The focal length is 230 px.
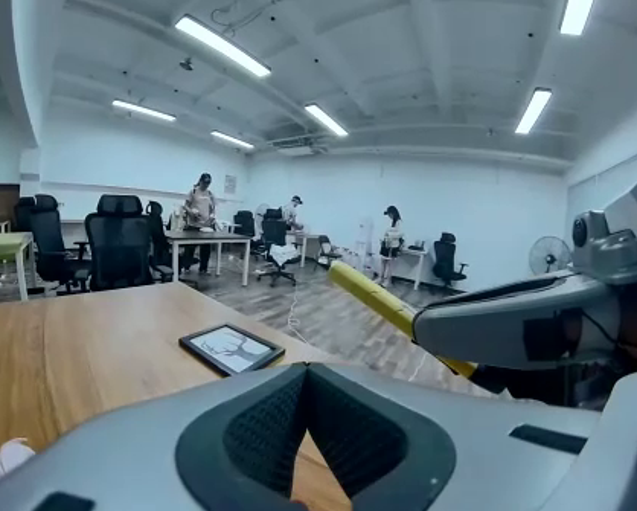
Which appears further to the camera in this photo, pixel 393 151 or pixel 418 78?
pixel 393 151

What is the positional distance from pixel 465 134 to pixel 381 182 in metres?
2.04

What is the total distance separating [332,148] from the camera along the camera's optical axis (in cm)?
516.6

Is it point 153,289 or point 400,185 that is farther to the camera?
point 400,185

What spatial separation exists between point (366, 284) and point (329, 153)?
5.88 meters

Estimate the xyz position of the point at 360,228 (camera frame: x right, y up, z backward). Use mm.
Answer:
(966, 631, -5244)

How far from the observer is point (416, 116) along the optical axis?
430.1 centimetres

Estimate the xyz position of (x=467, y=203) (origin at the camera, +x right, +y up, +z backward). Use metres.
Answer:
(3.065, 1.057, -4.279)

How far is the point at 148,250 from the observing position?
1.56m

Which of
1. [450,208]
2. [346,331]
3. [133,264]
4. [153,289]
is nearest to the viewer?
[153,289]

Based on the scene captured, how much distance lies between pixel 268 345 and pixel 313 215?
539.4 centimetres

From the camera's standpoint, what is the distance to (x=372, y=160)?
5.13 m

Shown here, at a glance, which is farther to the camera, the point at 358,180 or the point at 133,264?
the point at 358,180

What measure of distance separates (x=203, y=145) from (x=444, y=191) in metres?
5.98

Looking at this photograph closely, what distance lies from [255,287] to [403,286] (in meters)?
2.89

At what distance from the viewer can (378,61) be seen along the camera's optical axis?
3.07 meters

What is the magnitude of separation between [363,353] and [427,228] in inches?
141.10

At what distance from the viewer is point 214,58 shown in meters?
2.60

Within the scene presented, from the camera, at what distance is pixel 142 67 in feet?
8.69

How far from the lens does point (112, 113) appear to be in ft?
10.89

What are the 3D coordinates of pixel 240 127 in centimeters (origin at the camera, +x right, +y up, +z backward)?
(-198.0, 330.9, -525.9)

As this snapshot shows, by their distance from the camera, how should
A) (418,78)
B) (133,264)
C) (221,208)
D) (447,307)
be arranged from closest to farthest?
(447,307), (133,264), (418,78), (221,208)

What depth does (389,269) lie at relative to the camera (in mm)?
4519
